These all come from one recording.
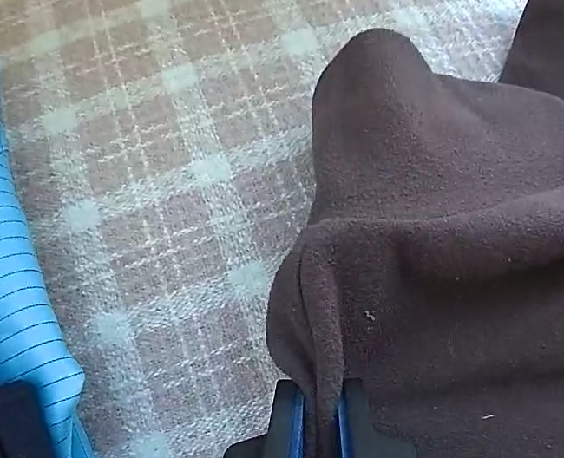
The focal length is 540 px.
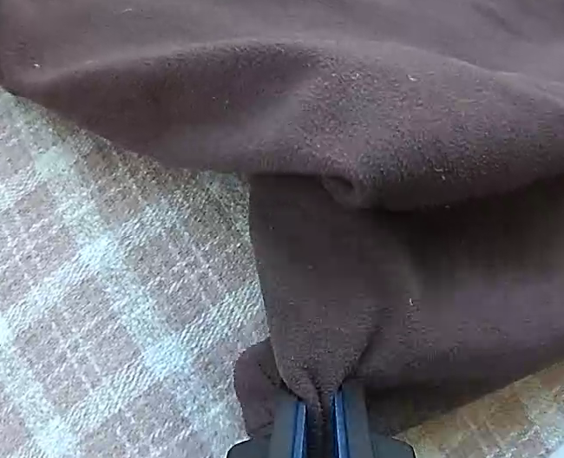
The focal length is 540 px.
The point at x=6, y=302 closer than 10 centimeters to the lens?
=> Nope.
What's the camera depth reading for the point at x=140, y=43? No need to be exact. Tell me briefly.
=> Looks like 16 centimeters.
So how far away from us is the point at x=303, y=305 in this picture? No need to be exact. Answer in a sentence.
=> It's about 12 centimeters away.
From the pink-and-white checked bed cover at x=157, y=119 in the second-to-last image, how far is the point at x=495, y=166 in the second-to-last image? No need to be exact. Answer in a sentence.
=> It's about 11 centimeters.
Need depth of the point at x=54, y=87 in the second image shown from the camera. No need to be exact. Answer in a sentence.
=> It's about 15 centimeters away.
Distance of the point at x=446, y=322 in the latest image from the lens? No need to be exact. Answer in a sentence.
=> I'd estimate 12 centimeters.
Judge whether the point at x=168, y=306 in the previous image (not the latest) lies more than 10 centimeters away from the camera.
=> Yep.
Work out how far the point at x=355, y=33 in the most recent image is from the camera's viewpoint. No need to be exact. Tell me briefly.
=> 17 centimeters, roughly.
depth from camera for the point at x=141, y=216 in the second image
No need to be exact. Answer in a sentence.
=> I'd estimate 18 centimeters.
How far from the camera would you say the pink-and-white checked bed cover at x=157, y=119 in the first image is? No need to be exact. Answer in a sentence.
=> I'd estimate 18 centimeters.
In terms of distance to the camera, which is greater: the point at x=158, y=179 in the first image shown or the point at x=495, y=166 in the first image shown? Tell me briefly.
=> Probably the point at x=158, y=179 in the first image shown.
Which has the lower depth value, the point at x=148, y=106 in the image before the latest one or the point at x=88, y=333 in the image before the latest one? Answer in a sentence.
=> The point at x=88, y=333 in the image before the latest one is closer to the camera.
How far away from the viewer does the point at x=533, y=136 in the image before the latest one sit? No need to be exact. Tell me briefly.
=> 15 centimeters, roughly.
